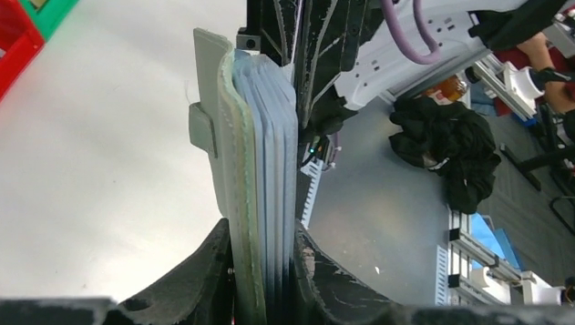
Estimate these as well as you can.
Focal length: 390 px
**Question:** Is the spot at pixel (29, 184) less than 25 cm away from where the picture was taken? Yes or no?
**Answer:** No.

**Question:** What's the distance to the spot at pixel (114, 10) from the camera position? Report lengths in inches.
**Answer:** 23.3 in.

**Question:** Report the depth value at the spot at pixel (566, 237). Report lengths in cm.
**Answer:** 346.7 cm.

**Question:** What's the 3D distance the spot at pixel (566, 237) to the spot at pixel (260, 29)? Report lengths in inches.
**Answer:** 160.7 in.

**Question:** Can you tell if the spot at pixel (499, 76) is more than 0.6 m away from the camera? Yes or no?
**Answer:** Yes.

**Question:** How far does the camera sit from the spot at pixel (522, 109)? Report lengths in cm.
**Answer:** 142.3 cm.

